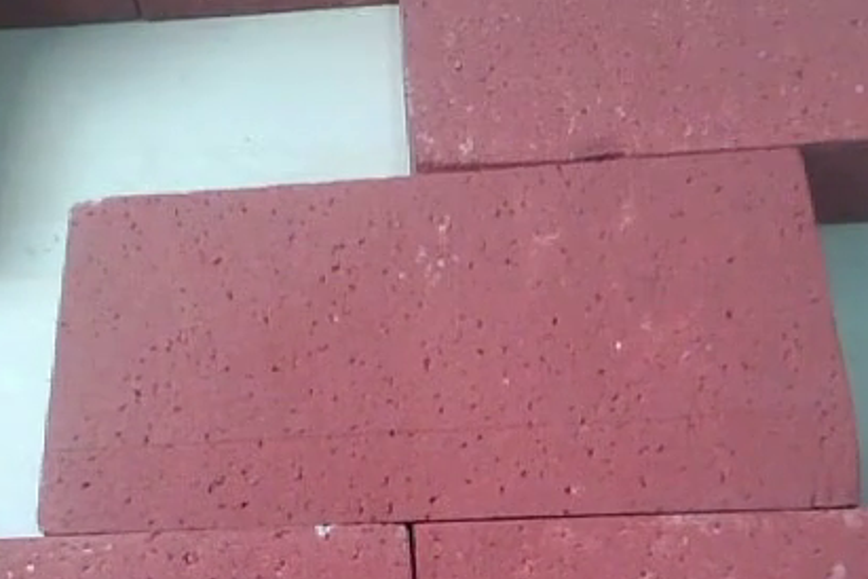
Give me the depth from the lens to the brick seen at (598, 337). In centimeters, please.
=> 31.1 centimetres
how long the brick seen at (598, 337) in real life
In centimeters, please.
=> 23.4 centimetres
